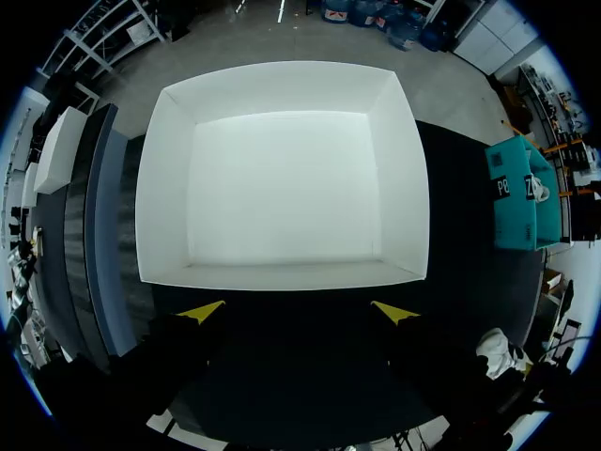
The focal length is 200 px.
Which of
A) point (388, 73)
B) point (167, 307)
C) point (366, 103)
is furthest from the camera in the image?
point (167, 307)

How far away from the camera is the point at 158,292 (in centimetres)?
34.5

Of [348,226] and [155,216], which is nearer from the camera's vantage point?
[155,216]

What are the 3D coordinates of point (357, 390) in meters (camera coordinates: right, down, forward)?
(0.140, 0.384, 0.346)

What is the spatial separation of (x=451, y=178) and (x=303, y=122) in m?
0.356

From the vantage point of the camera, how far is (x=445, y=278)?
349 mm

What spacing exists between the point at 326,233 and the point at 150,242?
0.948ft

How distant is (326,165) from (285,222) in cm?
12.6

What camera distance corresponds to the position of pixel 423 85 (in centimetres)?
26.4

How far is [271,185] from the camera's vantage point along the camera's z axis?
347 millimetres

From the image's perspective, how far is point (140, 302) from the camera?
347 millimetres

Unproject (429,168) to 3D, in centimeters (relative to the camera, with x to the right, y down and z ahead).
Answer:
(28.5, -13.4, 35.0)

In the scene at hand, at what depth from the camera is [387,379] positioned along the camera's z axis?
0.347 m

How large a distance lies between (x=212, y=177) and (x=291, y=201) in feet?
0.527

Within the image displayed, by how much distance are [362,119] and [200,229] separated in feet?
1.271

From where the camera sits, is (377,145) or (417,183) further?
(377,145)

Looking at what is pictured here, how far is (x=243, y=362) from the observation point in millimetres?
346

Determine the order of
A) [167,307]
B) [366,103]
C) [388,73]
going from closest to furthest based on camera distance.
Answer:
[388,73] < [366,103] < [167,307]

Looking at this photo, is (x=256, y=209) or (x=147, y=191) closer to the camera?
(x=147, y=191)

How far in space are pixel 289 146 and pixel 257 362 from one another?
0.440m

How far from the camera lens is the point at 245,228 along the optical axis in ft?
1.137

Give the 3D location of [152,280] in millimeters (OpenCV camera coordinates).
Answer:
(-200, 69, 212)

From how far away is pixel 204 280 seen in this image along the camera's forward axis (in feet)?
0.780
